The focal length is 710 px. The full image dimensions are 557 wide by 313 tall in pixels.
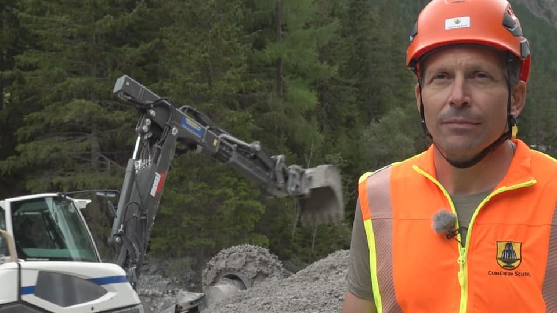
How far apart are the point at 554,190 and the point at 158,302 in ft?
47.3

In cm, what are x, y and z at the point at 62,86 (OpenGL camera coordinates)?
(-751, 245, -2452)

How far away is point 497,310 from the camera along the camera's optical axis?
173 cm

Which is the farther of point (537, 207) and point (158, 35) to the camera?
point (158, 35)

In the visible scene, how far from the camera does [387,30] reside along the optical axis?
57.7 metres

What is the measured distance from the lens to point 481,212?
182 cm

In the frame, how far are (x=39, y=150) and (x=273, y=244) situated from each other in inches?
396

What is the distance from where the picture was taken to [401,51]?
5653cm

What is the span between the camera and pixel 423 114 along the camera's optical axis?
6.48ft

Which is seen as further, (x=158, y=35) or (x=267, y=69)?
(x=267, y=69)

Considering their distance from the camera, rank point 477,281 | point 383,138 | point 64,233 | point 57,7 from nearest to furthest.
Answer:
point 477,281
point 64,233
point 57,7
point 383,138

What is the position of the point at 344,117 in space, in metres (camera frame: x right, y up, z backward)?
(4.28, 2.51, -45.84)

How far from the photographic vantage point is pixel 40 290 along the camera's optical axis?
5379 mm

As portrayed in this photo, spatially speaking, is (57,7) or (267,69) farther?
(267,69)

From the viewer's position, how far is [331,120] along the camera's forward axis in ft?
147

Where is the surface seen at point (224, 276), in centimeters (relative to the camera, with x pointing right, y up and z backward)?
(-98, -217, -1280)

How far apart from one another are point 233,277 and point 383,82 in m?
39.5

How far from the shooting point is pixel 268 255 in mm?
12836

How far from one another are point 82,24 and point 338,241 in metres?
14.7

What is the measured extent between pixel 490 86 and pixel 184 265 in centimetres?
2369

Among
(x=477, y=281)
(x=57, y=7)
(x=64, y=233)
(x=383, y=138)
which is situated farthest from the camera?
(x=383, y=138)

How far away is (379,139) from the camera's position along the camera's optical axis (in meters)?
42.5

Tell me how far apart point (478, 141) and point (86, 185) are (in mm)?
23719
